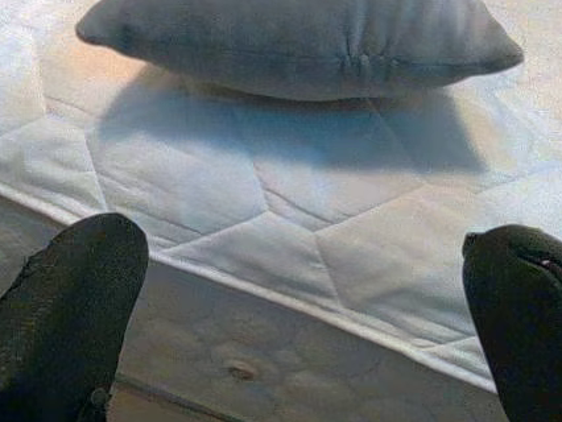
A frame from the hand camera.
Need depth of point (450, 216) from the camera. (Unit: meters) around 0.354 m
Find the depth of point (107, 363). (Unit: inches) around 3.3 in
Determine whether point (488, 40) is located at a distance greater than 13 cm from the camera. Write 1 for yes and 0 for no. 1
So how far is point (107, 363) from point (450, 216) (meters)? around 0.305 m
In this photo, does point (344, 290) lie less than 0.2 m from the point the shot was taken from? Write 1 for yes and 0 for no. 0
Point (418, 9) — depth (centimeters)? around 29.8 cm
